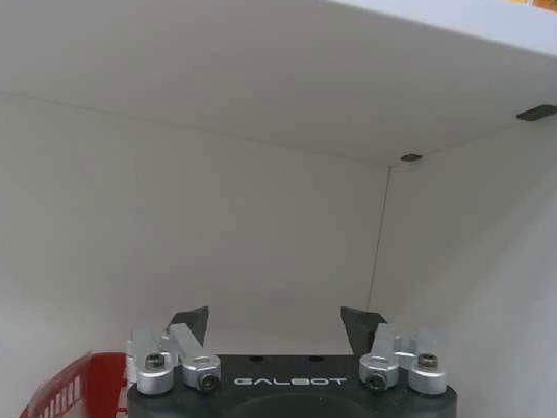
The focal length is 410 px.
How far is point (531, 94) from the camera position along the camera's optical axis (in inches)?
8.10

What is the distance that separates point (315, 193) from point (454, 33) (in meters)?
0.242

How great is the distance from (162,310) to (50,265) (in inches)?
4.24

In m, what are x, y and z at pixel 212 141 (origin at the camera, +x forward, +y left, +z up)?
(0.382, 0.062, 0.063)

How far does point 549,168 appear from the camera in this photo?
21.8 centimetres

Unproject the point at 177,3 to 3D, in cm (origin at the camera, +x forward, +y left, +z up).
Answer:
(17.1, 4.2, 8.5)

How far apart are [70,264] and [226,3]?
284 millimetres

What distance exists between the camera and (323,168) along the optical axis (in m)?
0.400

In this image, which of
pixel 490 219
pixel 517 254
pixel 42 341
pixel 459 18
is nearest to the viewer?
pixel 459 18

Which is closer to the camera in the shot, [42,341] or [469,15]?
[469,15]

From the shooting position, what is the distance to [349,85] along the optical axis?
0.749ft

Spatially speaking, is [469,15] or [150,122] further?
[150,122]

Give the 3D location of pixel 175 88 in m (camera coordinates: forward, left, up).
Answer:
(0.273, 0.069, 0.081)

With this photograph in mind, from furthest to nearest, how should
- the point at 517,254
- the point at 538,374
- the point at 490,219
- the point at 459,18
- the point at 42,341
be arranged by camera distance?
the point at 42,341
the point at 490,219
the point at 517,254
the point at 538,374
the point at 459,18

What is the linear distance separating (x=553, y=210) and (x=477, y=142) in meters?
0.086

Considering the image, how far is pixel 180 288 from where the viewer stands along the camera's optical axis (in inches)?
14.57

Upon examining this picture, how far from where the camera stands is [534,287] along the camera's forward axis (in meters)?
0.211

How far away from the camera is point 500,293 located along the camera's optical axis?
233 millimetres

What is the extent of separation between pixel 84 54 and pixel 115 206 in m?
0.158

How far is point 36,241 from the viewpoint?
350mm

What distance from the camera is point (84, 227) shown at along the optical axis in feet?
1.175

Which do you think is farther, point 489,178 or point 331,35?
point 489,178

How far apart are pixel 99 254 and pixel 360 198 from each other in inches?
9.92
